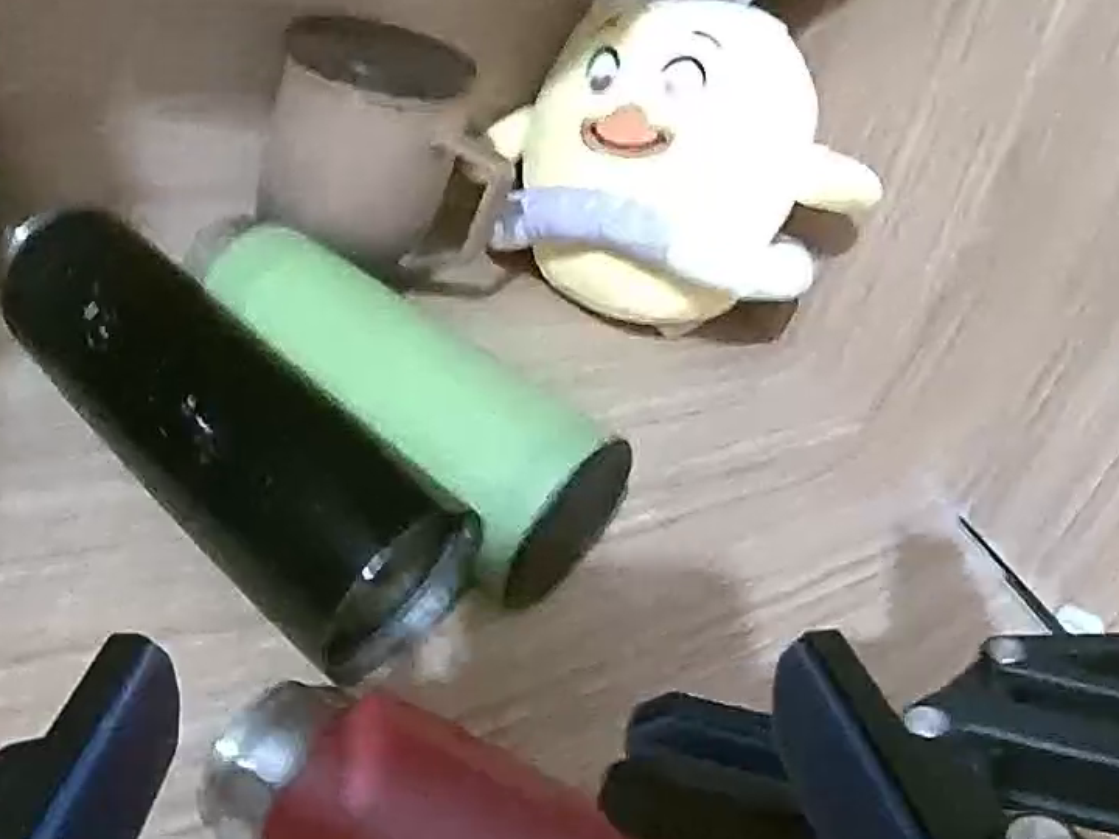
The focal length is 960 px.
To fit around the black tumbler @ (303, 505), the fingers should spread 5.7 centimetres.
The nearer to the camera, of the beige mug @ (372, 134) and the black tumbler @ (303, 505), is the black tumbler.
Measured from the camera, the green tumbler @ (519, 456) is 29.5 centimetres away.
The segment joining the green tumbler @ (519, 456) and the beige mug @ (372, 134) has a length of 18.0 centimetres.
